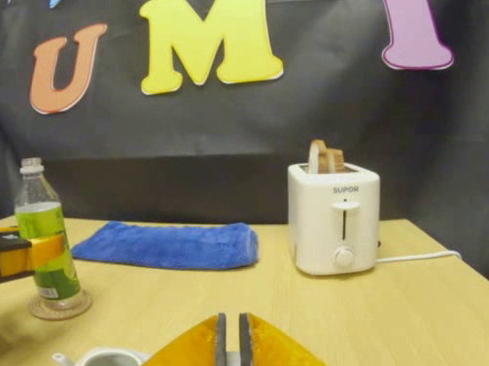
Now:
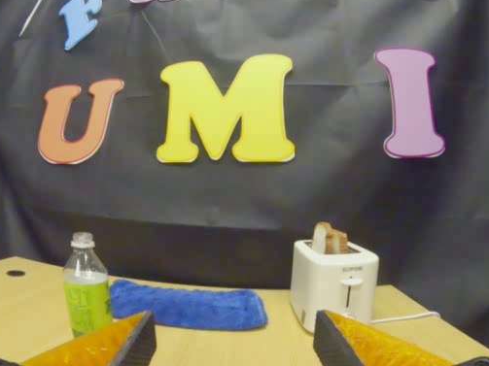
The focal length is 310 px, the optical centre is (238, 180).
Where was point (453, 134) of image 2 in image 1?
[461, 48]
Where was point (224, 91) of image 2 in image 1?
[203, 16]
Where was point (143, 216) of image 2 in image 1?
[131, 153]
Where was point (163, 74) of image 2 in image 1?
[142, 10]
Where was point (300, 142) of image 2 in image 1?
[288, 57]
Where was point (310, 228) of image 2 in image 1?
[306, 150]
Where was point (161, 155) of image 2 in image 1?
[146, 88]
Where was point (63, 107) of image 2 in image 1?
[51, 59]
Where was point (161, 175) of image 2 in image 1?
[148, 108]
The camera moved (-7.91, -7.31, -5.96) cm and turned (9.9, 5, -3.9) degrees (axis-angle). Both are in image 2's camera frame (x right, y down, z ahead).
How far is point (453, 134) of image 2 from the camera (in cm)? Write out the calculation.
Same point in image 1: (461, 48)
Lens distortion: too large to triangulate
Estimated depth: about 60.7 cm
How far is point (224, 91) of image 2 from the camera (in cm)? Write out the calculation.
Same point in image 1: (203, 16)
Lens distortion: too large to triangulate
Estimated depth: about 77.6 cm
